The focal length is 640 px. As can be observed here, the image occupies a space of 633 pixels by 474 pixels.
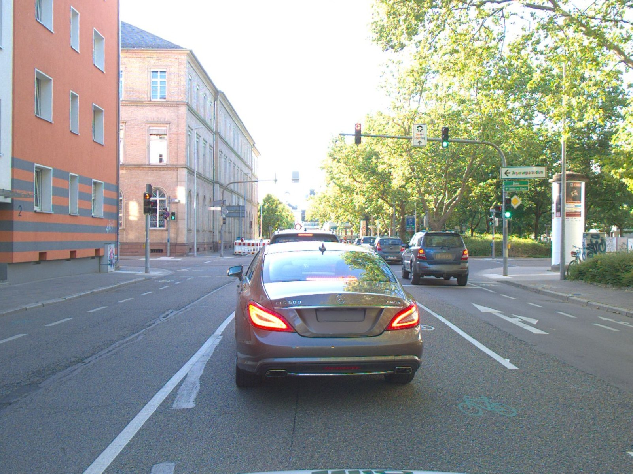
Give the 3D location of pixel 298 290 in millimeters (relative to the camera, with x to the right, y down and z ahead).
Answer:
(-165, 457, 5715)

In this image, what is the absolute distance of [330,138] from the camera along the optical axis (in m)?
71.3

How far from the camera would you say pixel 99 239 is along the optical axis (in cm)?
2508

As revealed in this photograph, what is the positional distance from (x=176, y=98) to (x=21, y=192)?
88.7 feet

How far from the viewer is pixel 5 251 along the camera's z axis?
17972mm

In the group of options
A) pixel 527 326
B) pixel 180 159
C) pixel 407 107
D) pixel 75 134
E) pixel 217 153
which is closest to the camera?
pixel 527 326

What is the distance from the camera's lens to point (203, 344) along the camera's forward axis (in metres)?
9.26

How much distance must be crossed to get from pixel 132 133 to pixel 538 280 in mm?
31131

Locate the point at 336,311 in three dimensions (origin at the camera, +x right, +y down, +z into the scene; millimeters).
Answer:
(183, 630, 5670)

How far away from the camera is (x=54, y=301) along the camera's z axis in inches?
601

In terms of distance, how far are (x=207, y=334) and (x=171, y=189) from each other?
35.5m

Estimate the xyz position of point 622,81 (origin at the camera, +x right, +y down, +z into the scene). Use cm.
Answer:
(903, -439, 1863)

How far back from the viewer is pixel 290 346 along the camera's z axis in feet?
18.3

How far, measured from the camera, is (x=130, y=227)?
145 ft

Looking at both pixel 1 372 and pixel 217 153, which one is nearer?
pixel 1 372

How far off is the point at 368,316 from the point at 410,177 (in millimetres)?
48175

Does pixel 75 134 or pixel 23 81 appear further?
pixel 75 134

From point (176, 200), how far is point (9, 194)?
91.5ft

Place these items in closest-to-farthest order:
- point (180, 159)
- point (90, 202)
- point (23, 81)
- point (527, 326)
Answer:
point (527, 326), point (23, 81), point (90, 202), point (180, 159)

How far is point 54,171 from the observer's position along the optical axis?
20697 mm

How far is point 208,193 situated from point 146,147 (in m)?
10.2

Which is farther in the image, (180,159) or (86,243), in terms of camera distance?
(180,159)

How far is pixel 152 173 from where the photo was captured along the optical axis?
44299 mm
